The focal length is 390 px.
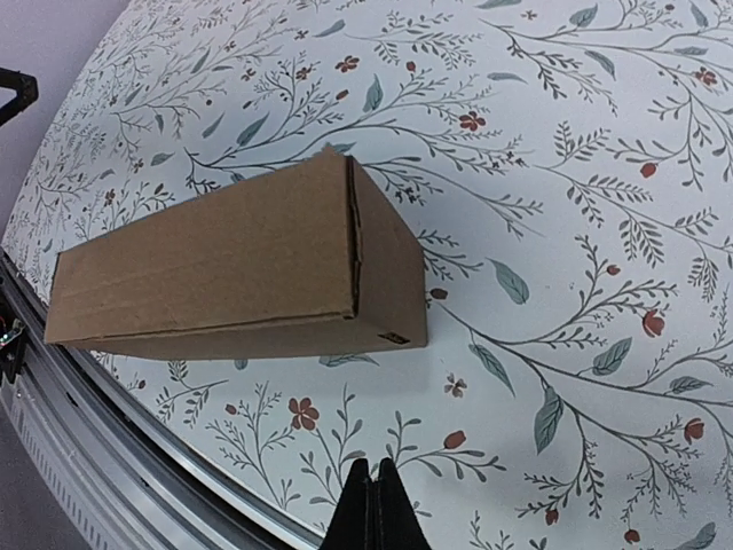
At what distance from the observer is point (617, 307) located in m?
0.155

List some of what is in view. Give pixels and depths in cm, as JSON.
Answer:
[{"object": "box", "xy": [229, 264], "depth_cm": 11.8}]

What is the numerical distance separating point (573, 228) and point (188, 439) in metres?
0.255

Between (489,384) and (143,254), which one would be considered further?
(489,384)

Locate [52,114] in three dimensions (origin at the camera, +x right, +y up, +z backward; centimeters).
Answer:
(-54.8, 27.5, -48.4)

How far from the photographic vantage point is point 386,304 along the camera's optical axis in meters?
0.126

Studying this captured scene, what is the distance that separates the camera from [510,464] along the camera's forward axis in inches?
6.10

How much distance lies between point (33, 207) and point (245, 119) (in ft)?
1.309

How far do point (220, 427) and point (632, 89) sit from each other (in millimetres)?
316

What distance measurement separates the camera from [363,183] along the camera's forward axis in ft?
0.393

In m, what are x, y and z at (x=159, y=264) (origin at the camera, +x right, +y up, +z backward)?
(-0.077, 0.003, -0.131)

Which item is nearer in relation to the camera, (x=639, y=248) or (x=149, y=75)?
(x=639, y=248)

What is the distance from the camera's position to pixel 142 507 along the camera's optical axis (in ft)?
0.710

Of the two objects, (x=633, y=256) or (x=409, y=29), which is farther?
(x=409, y=29)

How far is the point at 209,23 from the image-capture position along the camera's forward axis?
34.3 centimetres

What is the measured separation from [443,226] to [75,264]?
190 millimetres

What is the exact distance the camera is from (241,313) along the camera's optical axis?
112 millimetres

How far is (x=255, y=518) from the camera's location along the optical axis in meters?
0.193
